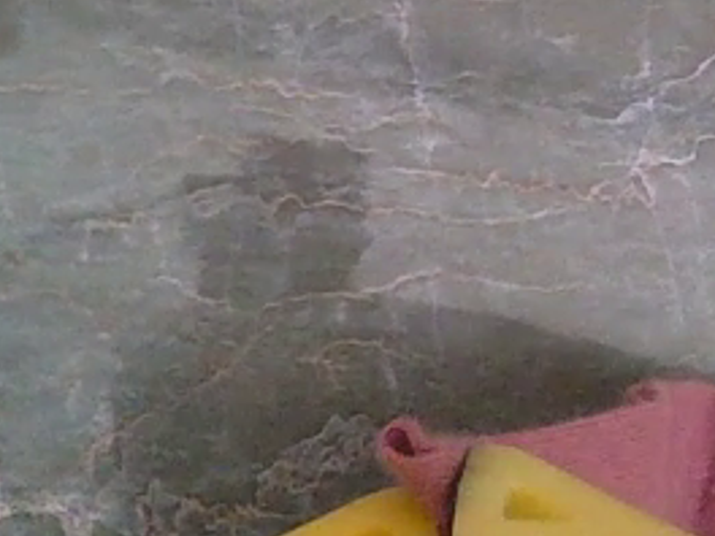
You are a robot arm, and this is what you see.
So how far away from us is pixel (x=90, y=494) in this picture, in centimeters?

17.8 cm

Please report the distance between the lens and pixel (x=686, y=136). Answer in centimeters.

18.2 cm

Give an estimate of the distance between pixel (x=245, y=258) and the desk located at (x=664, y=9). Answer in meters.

0.084 m

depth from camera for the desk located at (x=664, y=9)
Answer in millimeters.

180 mm

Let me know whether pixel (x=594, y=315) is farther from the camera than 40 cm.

no

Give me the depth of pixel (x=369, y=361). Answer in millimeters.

180 mm

